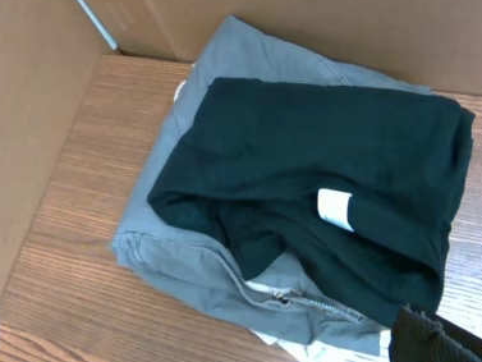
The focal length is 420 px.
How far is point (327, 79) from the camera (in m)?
0.377
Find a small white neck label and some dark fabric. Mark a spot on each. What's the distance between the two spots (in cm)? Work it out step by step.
Small white neck label: at (331, 198), depth ≈ 32.8 cm
Dark fabric: at (284, 140), depth ≈ 35.4 cm
Difference in the image plane ≈ 5.8 cm
Depth difference = 35.4 − 32.8 = 2.6 cm
Total distance = √(difference in the image plane² + depth difference²) = √(5.8² + 2.6²) = 6.4 cm
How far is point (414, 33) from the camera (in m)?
0.380
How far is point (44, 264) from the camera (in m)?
0.502
